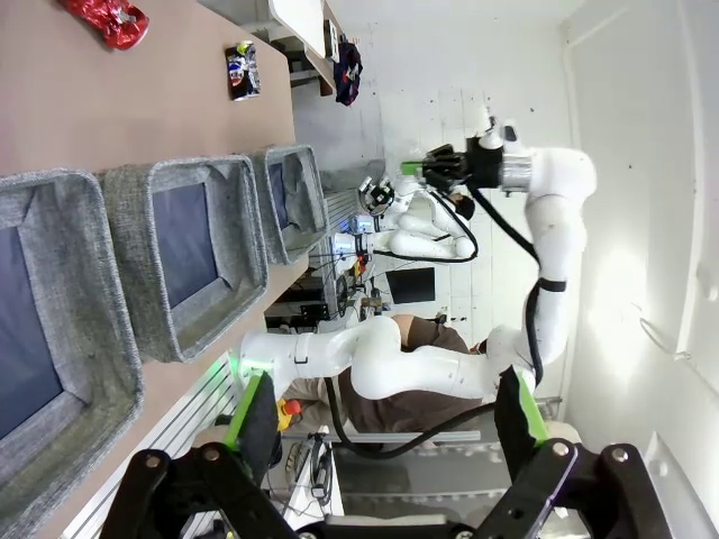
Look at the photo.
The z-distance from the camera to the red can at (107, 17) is 0.31m.
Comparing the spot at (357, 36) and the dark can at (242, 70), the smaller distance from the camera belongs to the dark can at (242, 70).
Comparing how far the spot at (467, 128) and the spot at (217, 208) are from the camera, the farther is the spot at (467, 128).
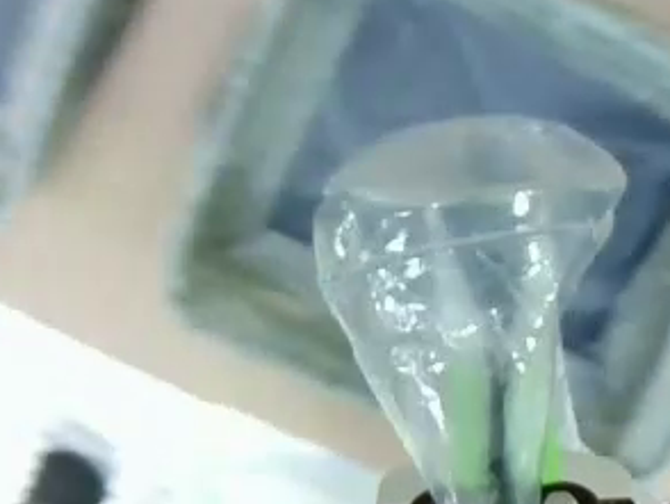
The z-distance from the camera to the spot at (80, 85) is 0.44m.
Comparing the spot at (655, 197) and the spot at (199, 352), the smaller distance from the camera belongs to the spot at (655, 197).
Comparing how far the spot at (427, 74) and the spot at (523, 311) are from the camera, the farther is the spot at (427, 74).
